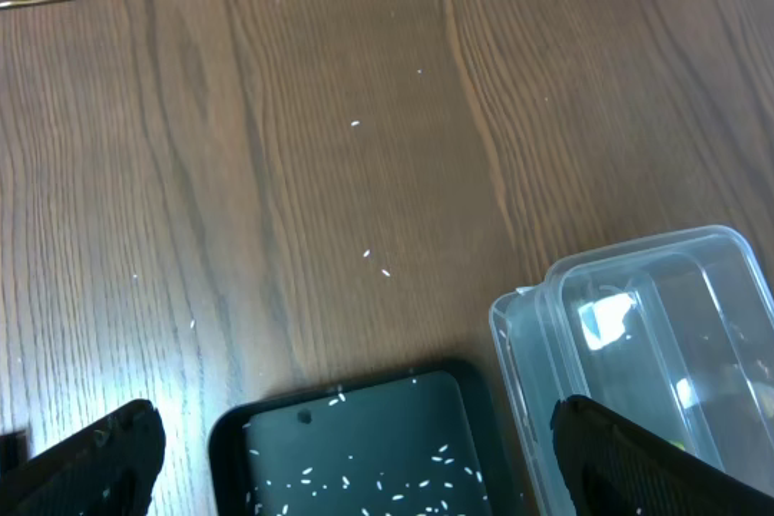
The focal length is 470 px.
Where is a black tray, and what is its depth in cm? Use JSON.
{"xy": [327, 450], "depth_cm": 32.7}
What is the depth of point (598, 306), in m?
0.360
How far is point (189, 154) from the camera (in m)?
0.369
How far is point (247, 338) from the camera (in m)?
0.341
